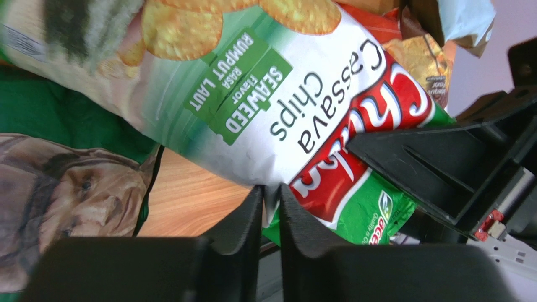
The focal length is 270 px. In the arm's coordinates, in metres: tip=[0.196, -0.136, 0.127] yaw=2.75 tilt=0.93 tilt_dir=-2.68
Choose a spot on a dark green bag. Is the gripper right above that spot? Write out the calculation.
Dark green bag: at (69, 188)
Spot straight below the gripper: (177, 150)
Error right in the picture ≈ -0.085 m
Error up in the picture ≈ 0.003 m
Picture right, in the arm's axes = (cos(yaw), sin(yaw)) = (cos(2.75), sin(2.75)) = (-0.924, 0.382)
Picture up, in the arm's axes = (-sin(yaw), cos(yaw)) = (-0.382, -0.924)
Move = error right × picture right + error up × picture up = -0.085 × (-0.924, 0.382) + 0.003 × (-0.382, -0.924) = (0.077, -0.035) m
Goal = tip + move = (0.196, -0.136) + (0.077, -0.035) = (0.273, -0.171) m
Length of the move = √(0.077² + (-0.035)²) = 0.085 m
Lined up (within 0.02 m)? 0.085 ≥ 0.02, so no
